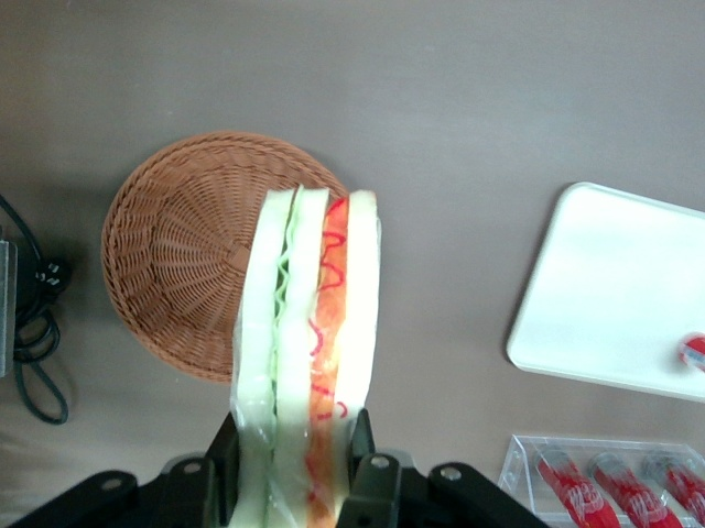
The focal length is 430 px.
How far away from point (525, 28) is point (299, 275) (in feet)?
1.559

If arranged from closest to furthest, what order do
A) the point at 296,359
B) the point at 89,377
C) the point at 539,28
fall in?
1. the point at 296,359
2. the point at 539,28
3. the point at 89,377

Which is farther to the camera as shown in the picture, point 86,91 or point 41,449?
point 41,449

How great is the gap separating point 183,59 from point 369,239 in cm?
40.5

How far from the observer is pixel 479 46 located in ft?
1.587

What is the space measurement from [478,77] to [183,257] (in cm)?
40.5

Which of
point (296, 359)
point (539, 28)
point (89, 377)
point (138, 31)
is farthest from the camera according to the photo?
point (89, 377)

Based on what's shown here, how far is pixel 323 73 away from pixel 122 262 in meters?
0.307

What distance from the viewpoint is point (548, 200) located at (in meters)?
0.544

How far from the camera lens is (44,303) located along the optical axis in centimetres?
50.0

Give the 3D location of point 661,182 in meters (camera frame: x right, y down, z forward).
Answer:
(0.398, -0.114, 0.552)

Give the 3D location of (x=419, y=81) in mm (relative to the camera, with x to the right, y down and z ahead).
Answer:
(73, -215, 488)

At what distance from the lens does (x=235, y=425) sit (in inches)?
5.70

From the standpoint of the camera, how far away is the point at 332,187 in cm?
45.8

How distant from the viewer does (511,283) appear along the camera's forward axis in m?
0.573

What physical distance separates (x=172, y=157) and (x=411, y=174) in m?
0.268

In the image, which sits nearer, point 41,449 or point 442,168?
point 442,168

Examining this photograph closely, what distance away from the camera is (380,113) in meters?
0.494

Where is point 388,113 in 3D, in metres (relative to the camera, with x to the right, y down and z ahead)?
(0.038, -0.180, 0.495)

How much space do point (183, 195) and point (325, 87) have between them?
0.664ft

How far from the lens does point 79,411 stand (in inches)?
22.23

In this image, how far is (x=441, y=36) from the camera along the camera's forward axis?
1.564ft

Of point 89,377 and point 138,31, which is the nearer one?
point 138,31
